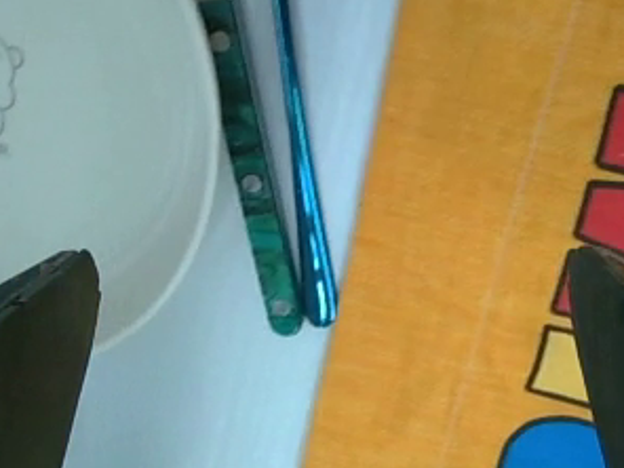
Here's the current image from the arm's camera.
Depth to the spot at (51, 36), please. Use mm.
Answer:
266
Say the depth of the spot at (144, 13). Use mm.
Answer:
254
Distance of the spot at (574, 207) from the lens? Use mm.
Answer:
242
